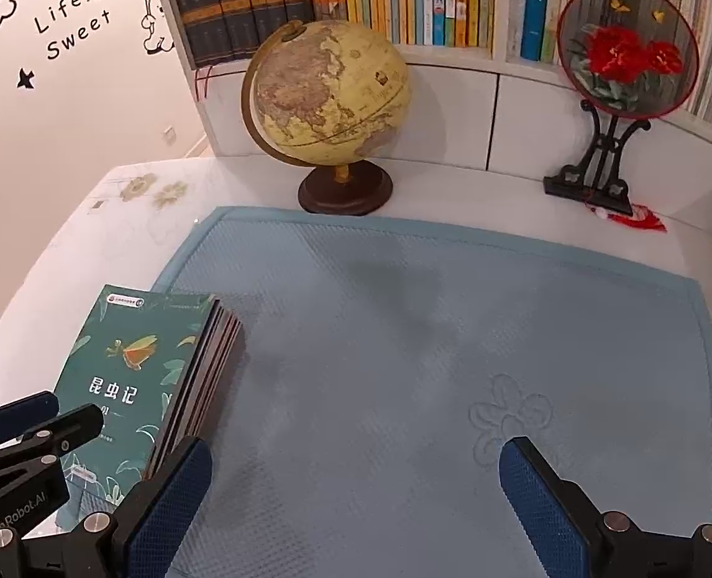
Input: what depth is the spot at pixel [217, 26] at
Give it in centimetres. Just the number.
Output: 47.2
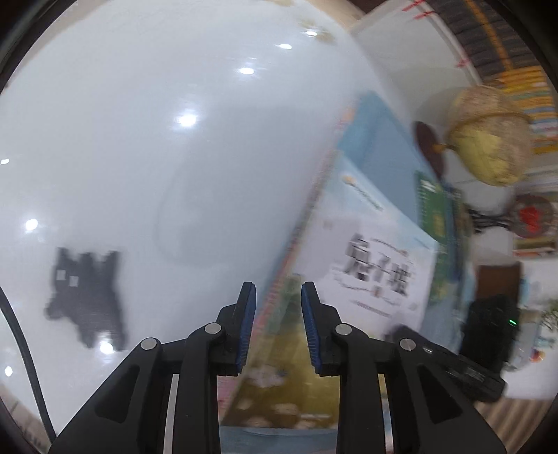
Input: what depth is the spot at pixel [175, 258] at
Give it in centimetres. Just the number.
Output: 13.4
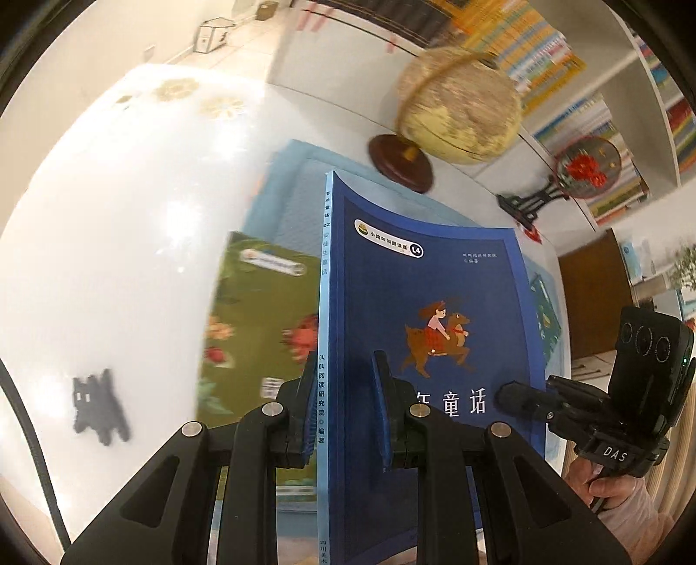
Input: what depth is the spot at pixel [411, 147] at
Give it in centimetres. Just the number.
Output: 40.3
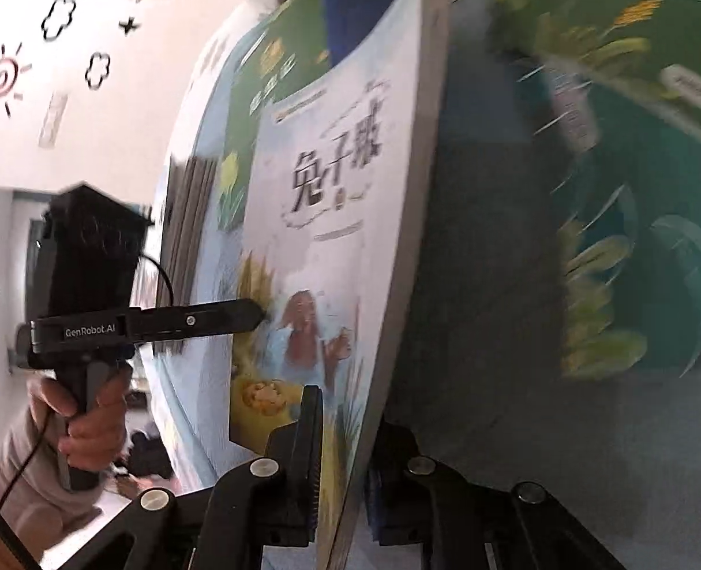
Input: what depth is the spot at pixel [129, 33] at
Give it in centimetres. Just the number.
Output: 107.8
